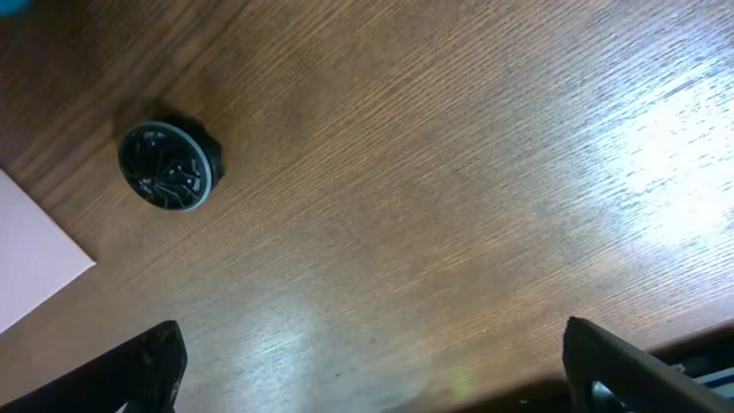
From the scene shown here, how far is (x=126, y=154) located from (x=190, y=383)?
218 mm

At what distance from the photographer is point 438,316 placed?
25.5cm

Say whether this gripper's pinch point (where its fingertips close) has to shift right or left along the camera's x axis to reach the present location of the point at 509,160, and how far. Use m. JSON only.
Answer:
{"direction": "right", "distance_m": 0.080}

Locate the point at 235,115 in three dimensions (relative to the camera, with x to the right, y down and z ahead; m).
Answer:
(-0.072, -0.051, 0.209)

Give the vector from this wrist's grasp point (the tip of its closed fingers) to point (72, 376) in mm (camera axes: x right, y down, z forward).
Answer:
(-53, -3, -27)

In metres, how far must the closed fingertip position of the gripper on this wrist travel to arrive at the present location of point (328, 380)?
0.23

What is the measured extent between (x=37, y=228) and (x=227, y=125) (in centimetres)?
17.2

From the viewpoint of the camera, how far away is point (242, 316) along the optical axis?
27.6 centimetres

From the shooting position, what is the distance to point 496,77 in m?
0.18

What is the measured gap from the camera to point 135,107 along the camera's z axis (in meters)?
0.21

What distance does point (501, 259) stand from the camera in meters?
0.23

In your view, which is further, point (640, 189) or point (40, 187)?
point (40, 187)

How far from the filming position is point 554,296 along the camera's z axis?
0.779 feet

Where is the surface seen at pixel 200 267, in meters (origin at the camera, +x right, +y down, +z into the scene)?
(-0.115, 0.044, 0.261)

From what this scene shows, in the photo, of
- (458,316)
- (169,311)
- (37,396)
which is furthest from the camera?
(169,311)

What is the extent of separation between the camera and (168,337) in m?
0.09

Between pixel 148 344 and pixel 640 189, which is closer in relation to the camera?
pixel 148 344

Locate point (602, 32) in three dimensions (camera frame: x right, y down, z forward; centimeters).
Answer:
(11.1, -8.0, 17.1)

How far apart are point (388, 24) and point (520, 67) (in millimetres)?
68

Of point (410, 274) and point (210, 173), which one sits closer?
point (210, 173)

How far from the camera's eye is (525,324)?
0.25 m

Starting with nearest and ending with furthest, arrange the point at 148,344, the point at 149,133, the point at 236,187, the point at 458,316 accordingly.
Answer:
1. the point at 148,344
2. the point at 149,133
3. the point at 236,187
4. the point at 458,316

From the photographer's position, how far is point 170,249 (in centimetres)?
25.7

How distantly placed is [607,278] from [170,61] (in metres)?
0.28

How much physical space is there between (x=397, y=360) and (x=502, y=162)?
0.17 meters

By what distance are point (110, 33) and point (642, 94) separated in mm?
276

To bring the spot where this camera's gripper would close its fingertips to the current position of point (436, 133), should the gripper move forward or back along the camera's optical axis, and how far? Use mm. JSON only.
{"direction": "forward", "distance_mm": 106}
